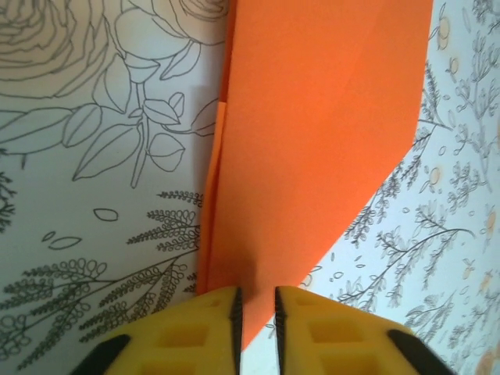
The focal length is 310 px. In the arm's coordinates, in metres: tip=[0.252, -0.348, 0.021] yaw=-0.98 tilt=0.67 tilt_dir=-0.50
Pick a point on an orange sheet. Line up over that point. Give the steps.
Orange sheet: pixel (323, 77)
Where the gripper would land: (250, 293)
Gap right in the picture ≈ 0.028 m
Gap up in the picture ≈ 0.068 m
Picture right, in the arm's axes = (cos(yaw), sin(yaw)) = (cos(-0.98), sin(-0.98)) = (0.557, -0.830)
Picture up, in the arm's axes = (-sin(yaw), cos(yaw)) = (0.830, 0.557)
Move = gap right × picture right + gap up × picture up = 0.028 × (0.557, -0.830) + 0.068 × (0.830, 0.557) = (0.072, 0.015) m
Target = tip + move = (0.252, -0.348) + (0.072, 0.015) = (0.324, -0.333) m
Distance to move = √(0.072² + 0.015²) = 0.074 m
Lined up to begin with (within 0.02 m)? 0.074 ≥ 0.02, so no
